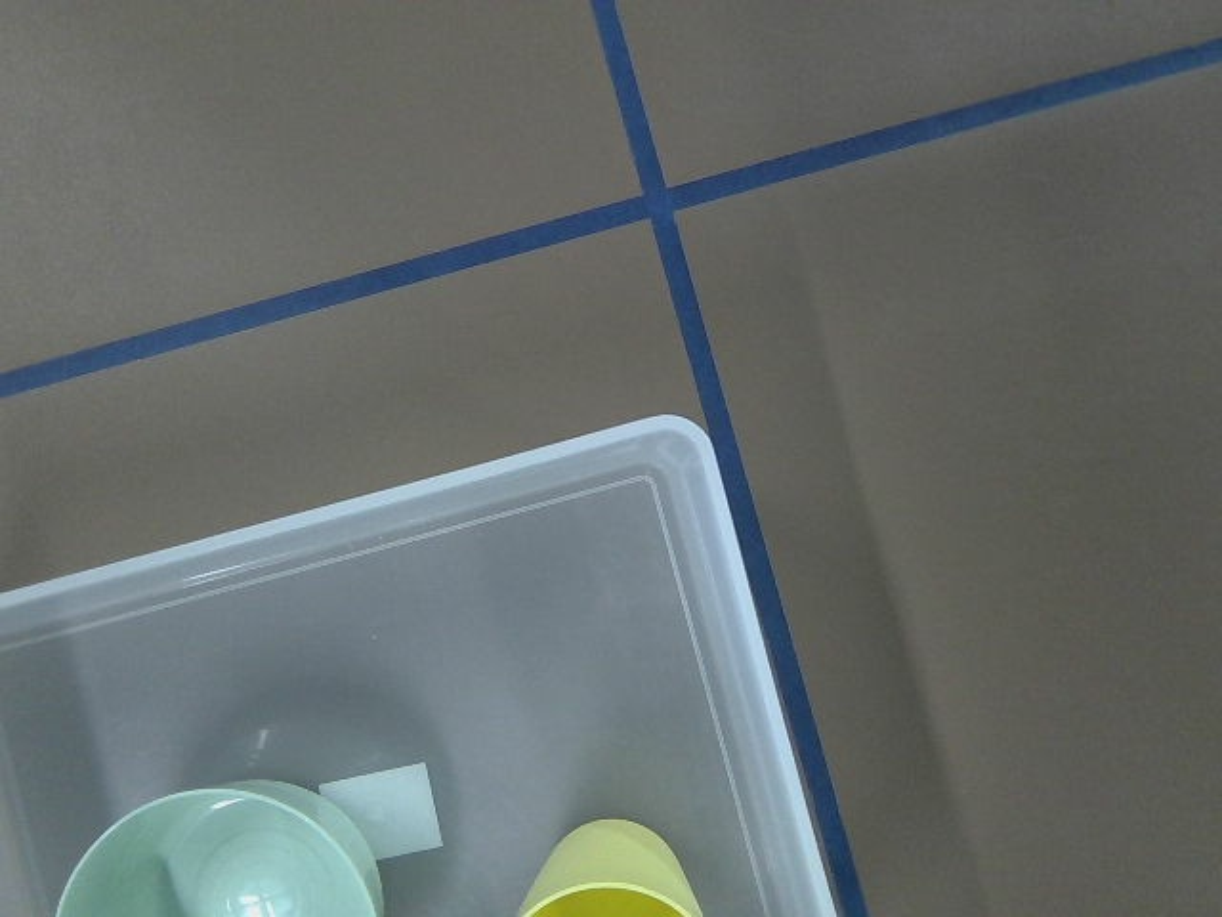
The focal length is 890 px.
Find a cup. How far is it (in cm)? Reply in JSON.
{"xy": [611, 877], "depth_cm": 28.4}
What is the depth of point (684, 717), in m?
0.36
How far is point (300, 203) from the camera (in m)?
0.37
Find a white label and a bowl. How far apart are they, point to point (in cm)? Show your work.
White label: at (379, 809), depth ≈ 36.2 cm
Bowl: at (220, 870), depth ≈ 36.1 cm
Difference in the image plane ≈ 6.9 cm
Depth difference = 36.2 - 36.1 = 0.1 cm
Distance = √(difference in the image plane² + depth difference²) = √(6.9² + 0.1²) = 6.9 cm
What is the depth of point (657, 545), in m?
0.36
